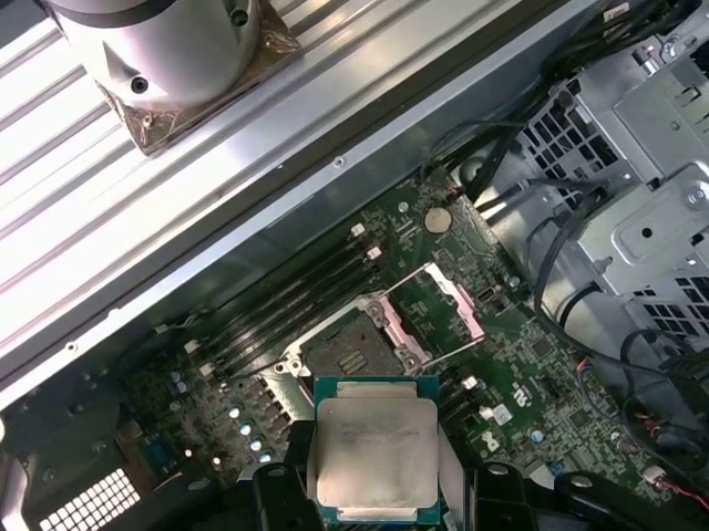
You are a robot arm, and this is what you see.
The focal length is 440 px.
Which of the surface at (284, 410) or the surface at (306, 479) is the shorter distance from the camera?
The surface at (306, 479)
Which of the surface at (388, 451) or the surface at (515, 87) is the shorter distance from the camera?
The surface at (388, 451)
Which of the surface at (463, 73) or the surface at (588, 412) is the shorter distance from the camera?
The surface at (463, 73)
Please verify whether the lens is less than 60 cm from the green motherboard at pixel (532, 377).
Yes
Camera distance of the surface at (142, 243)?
36.4 cm
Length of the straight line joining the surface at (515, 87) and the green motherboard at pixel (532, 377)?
20.9 cm
